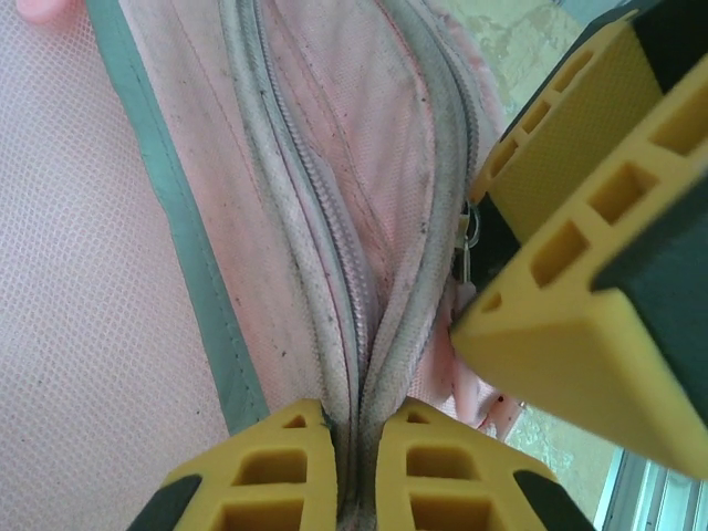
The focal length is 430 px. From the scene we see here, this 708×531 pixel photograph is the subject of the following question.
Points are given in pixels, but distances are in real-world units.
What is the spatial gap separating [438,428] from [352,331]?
0.90 inches

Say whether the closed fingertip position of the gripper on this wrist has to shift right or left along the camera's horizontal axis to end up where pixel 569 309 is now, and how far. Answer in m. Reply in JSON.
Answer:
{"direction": "right", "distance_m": 0.025}

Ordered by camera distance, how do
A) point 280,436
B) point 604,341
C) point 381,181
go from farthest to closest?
point 381,181 > point 280,436 > point 604,341

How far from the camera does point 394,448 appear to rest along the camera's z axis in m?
0.07

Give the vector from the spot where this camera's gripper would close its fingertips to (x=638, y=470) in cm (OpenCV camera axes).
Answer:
(20.4, 11.3, 20.8)

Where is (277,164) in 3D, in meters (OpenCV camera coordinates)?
(-0.015, -0.020, 0.088)

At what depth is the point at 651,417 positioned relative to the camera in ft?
0.17

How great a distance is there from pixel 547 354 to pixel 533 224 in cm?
5.0

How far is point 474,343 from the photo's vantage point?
7.6cm

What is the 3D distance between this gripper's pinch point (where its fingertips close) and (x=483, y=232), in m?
0.05

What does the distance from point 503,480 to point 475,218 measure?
0.199ft

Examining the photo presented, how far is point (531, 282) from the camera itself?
2.44 inches

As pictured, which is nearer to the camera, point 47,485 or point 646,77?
point 646,77

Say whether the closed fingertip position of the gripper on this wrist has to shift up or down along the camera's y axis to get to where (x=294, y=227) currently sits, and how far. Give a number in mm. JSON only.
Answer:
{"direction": "up", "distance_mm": 41}

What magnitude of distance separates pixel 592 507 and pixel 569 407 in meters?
0.29

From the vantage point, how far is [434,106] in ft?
0.31

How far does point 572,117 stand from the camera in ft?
0.30

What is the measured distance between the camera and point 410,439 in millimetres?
72

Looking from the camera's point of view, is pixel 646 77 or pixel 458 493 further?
pixel 646 77

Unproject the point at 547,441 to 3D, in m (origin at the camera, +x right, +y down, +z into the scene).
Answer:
(0.131, 0.119, 0.284)

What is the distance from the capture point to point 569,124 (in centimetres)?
9.3

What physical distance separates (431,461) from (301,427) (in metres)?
0.02

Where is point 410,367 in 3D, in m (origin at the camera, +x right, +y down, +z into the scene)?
(0.011, 0.019, 0.078)

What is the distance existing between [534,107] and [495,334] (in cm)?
6.3

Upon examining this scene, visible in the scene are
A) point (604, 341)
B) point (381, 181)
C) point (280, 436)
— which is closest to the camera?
point (604, 341)

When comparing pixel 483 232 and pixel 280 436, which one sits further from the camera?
pixel 483 232

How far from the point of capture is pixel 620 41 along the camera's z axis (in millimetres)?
85
